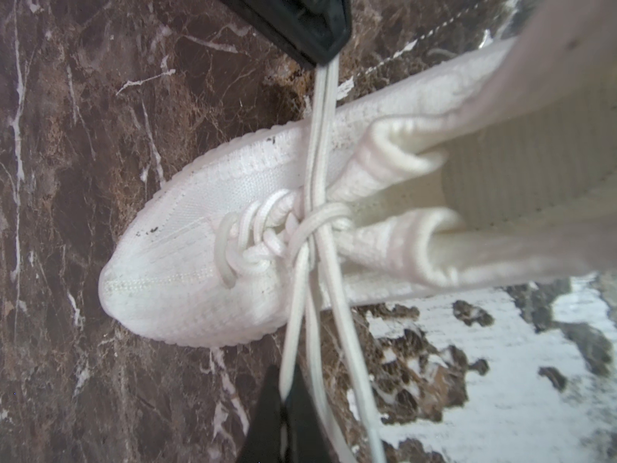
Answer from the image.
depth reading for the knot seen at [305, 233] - 7.9cm.
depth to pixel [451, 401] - 11.9cm.
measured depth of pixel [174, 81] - 16.2cm.
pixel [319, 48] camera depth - 8.5cm.
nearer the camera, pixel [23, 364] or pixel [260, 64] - Pixel [260, 64].
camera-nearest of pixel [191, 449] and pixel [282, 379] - Pixel [282, 379].
